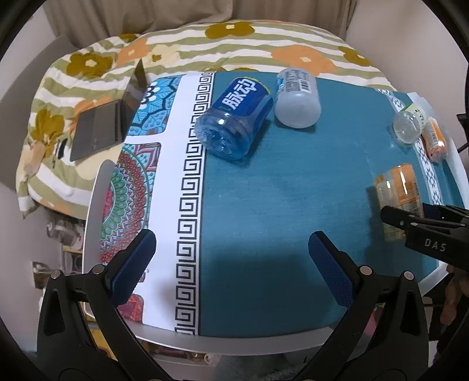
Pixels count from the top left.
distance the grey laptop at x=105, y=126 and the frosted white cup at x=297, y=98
628 mm
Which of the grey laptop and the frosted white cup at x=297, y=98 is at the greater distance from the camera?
the grey laptop
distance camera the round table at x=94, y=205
165 mm
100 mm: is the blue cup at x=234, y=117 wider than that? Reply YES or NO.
NO
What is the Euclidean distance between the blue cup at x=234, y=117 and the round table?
188 mm
